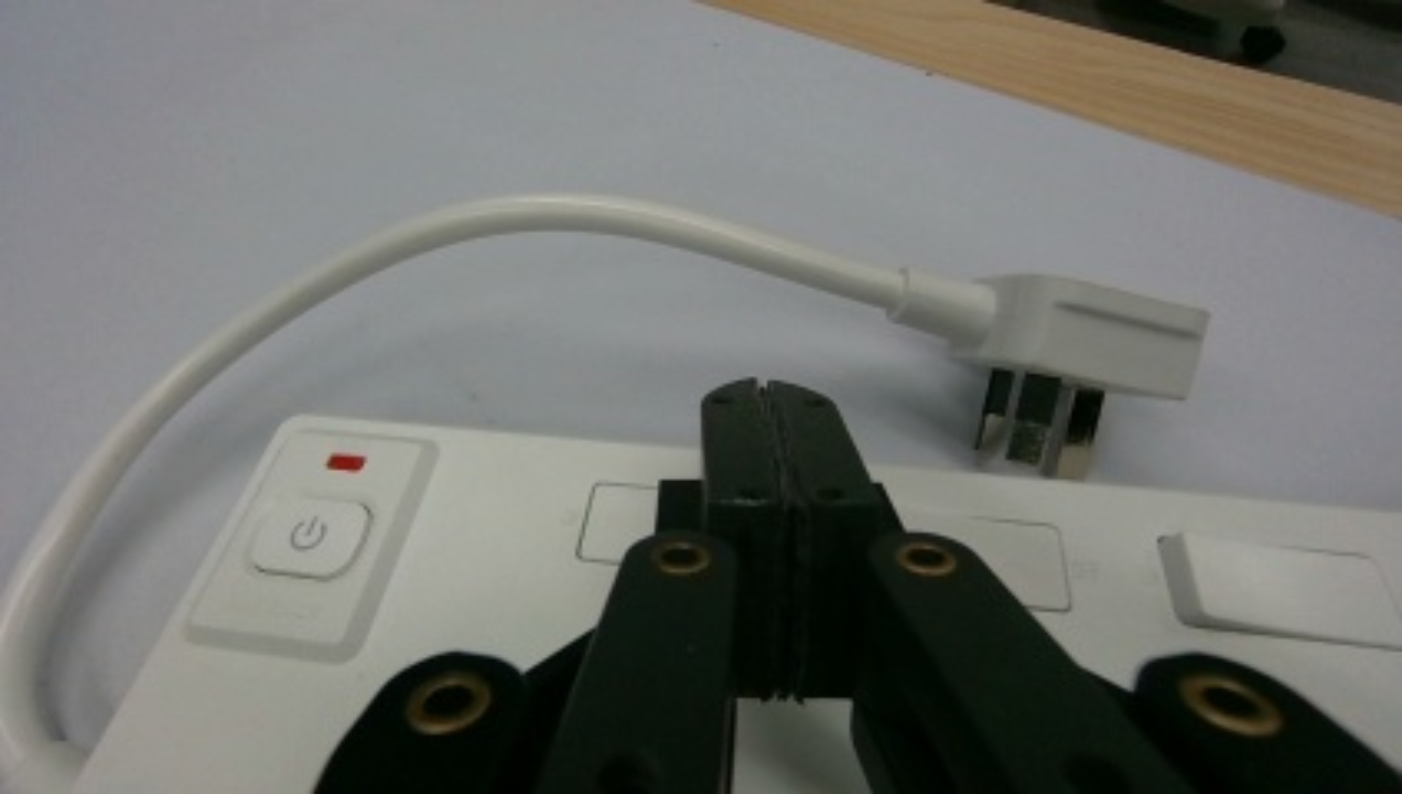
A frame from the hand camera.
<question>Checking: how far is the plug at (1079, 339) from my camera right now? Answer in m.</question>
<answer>roughly 0.121 metres</answer>
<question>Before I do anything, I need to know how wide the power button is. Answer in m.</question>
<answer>roughly 0.013 metres</answer>
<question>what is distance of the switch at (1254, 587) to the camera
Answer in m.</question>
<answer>roughly 0.102 metres</answer>
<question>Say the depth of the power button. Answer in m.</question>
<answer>roughly 0.115 metres</answer>
